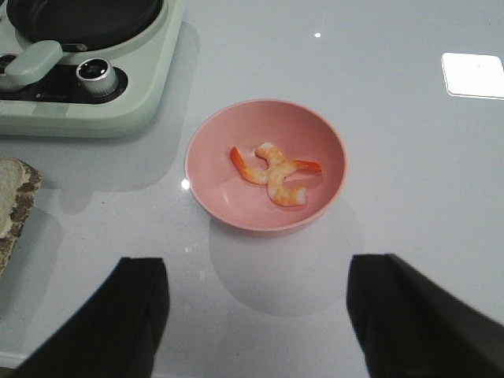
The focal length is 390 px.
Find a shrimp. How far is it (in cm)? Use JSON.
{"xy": [284, 196], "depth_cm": 34.9}
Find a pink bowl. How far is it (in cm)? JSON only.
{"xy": [305, 137], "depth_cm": 36.0}
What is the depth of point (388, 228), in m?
0.347
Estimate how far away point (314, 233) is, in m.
0.347
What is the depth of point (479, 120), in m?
0.412
